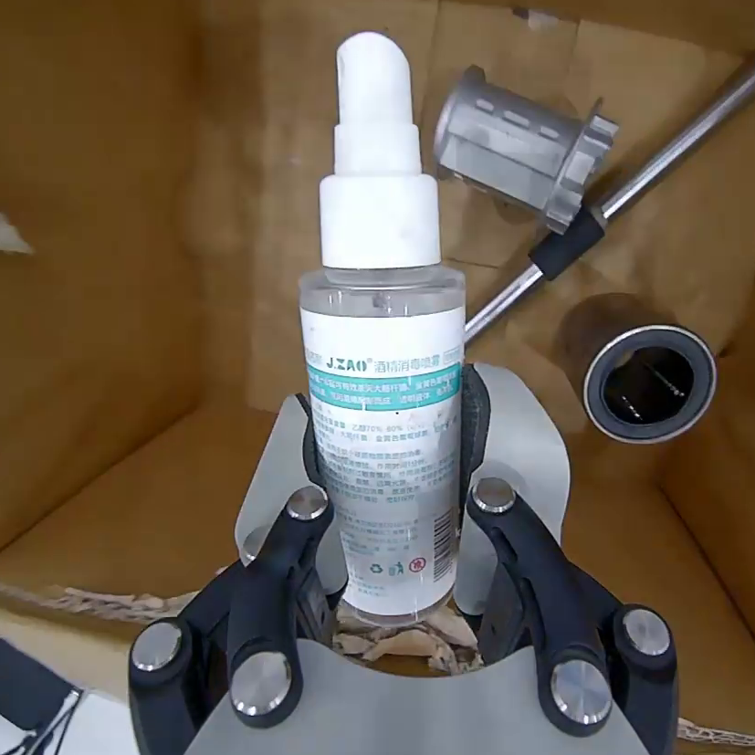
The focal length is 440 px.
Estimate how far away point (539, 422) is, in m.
0.102
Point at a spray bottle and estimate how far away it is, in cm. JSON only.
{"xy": [382, 316], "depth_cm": 9.1}
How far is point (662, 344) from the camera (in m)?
0.164
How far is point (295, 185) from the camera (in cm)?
22.4
